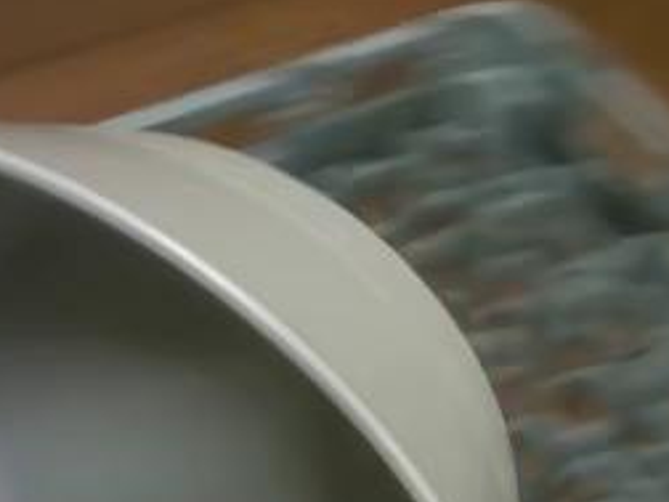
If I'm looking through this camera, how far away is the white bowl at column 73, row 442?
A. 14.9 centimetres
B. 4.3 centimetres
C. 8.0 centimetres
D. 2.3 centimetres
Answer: A
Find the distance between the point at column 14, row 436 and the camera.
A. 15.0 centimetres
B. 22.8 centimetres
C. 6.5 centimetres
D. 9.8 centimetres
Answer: A
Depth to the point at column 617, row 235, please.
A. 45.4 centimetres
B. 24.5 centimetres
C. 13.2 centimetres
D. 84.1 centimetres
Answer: A
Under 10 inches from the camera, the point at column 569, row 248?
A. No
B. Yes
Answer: A
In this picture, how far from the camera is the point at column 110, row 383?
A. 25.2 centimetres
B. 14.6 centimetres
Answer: B
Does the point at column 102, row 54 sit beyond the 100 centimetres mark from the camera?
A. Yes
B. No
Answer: B
